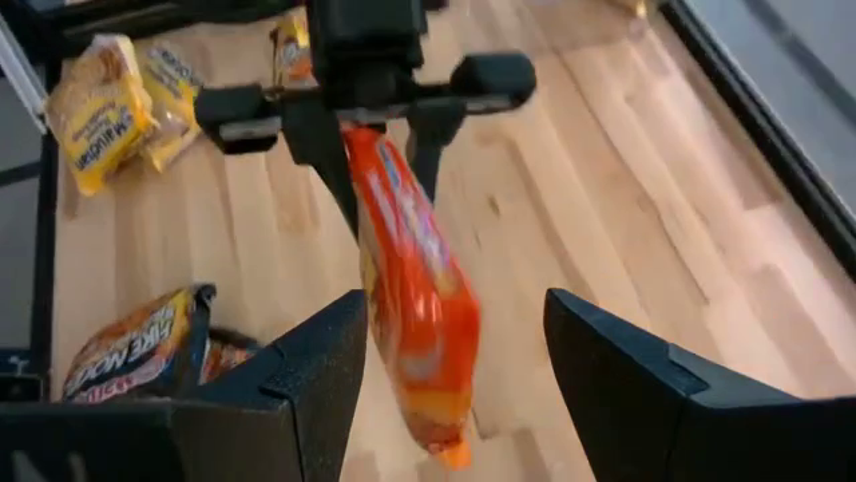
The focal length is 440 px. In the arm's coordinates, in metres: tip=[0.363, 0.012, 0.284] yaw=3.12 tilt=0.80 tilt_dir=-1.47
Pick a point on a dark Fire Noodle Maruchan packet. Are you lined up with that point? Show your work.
Dark Fire Noodle Maruchan packet: at (138, 362)
Going straight down, the gripper lands at: (477, 401)
Offset right in the image ≈ -0.243 m
Offset up in the image ≈ 0.020 m
Image right, in the arm's axes = (cos(yaw), sin(yaw)) = (cos(3.12), sin(3.12)) = (-1.000, 0.022)
Image up, in the arm's axes = (-sin(yaw), cos(yaw)) = (-0.022, -1.000)
Move = offset right · image right + offset up · image up = -0.243 · (-1.000, 0.022) + 0.020 · (-0.022, -1.000) = (0.243, -0.025) m
New position = tip + move = (0.363, 0.012) + (0.243, -0.025) = (0.606, -0.013) m
Length of the move = √(0.243² + (-0.025)²) = 0.244 m
Lined up (within 0.02 m)? 0.244 ≥ 0.02, so no
